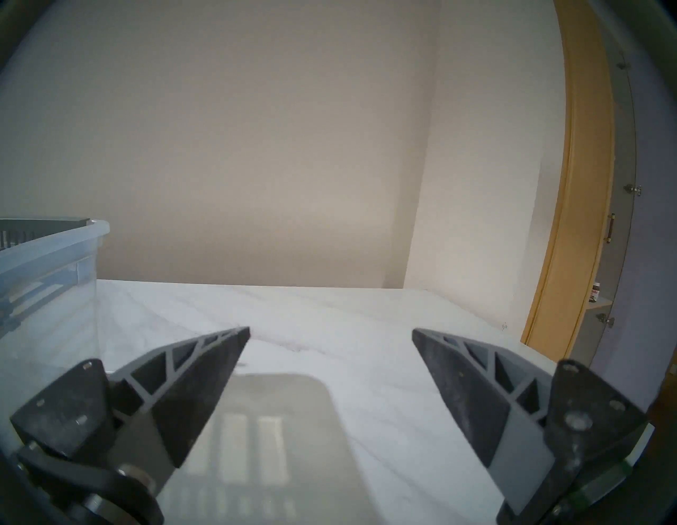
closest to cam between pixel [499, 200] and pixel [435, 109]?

pixel [499, 200]

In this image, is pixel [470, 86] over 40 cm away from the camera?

yep

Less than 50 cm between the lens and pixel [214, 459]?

yep

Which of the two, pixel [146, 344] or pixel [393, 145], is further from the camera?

pixel [393, 145]

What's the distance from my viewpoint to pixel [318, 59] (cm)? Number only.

86.5

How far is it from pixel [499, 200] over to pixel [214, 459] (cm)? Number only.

90.2

